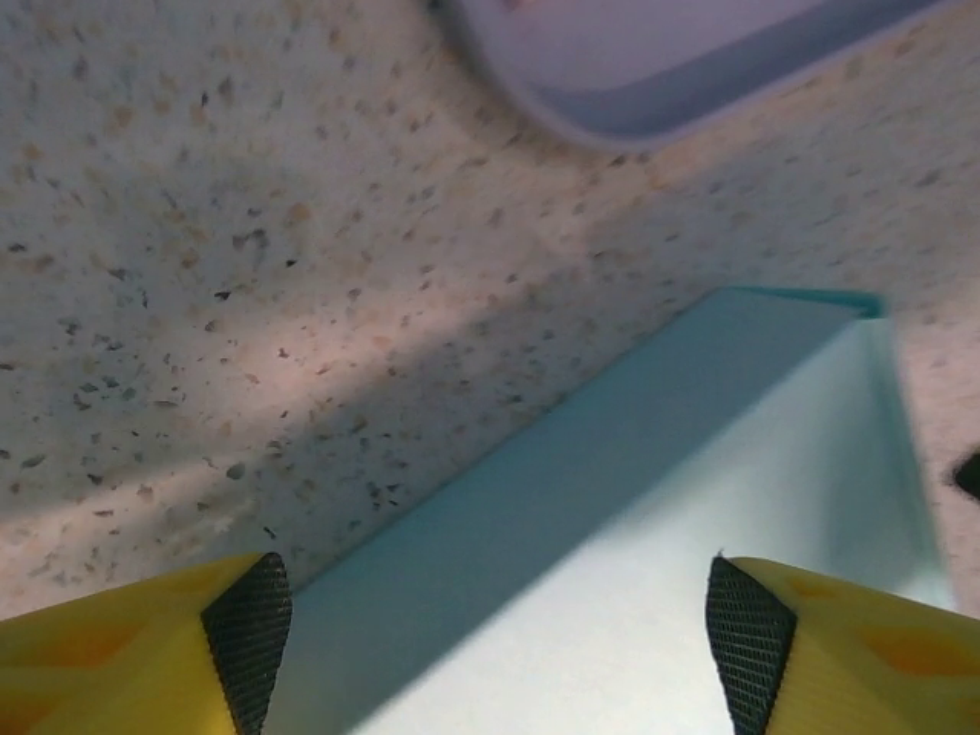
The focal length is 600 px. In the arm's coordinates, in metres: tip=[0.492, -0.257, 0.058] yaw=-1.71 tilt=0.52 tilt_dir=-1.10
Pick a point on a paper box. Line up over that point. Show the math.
Paper box: at (532, 604)
Spot straight below the gripper: (447, 527)
Offset right in the image ~ 0.007 m
Offset up in the image ~ -0.006 m
Image right, in the arm's axes = (cos(yaw), sin(yaw)) = (cos(-1.71), sin(-1.71)) = (-0.139, -0.990)
Image up, in the arm's axes = (-sin(yaw), cos(yaw)) = (0.990, -0.139)
Move = offset right * image right + offset up * image up = 0.007 * (-0.139, -0.990) + (-0.006) * (0.990, -0.139) = (-0.007, -0.006) m
Goal = tip + move = (0.492, -0.257) + (-0.007, -0.006) = (0.485, -0.263) m
Distance to move = sqrt((-0.007)**2 + (-0.006)**2) = 0.009 m
Already lined up (within 0.02 m)? 0.009 < 0.02, so yes
